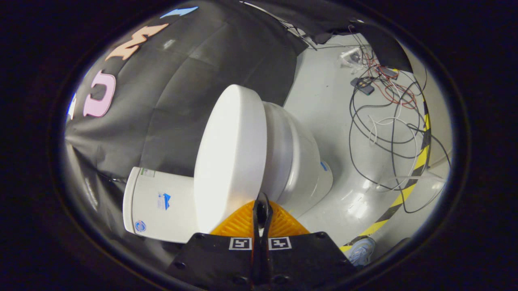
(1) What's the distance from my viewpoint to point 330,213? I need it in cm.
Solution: 37.4 centimetres.
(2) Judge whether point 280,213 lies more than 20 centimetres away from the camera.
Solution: No.
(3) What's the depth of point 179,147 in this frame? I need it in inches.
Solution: 23.8 inches.
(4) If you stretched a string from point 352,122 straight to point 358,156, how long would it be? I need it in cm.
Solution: 15.9 centimetres.
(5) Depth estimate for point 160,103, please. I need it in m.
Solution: 0.448 metres.
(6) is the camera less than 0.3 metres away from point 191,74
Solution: No.
